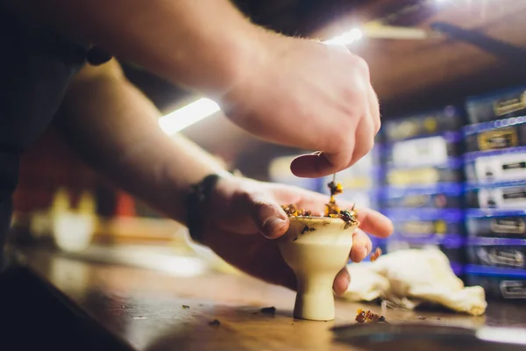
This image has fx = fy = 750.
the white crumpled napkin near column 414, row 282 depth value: 86.1 cm
